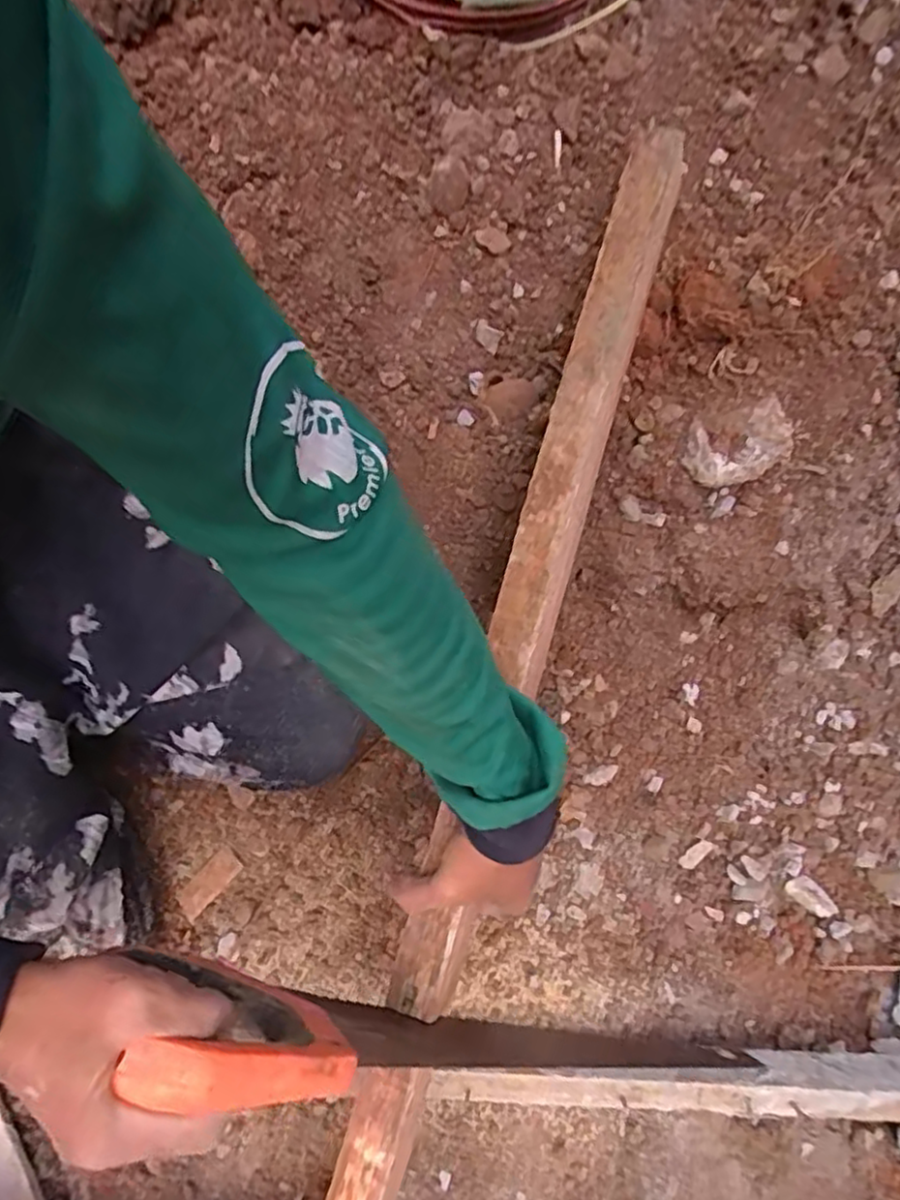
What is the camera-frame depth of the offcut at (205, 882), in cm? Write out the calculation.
Edge pixels: (236, 855), (180, 913)
Physical size across the line of sight ≈ 7.4 cm
Apparent size = √((236 − 180)² + (913 − 855)²) = 81 px
Focal length ≈ 680 px
Depth = focal length × physical size ÷ apparent size = 680 × 7.4 ÷ 81 = 62.1 cm
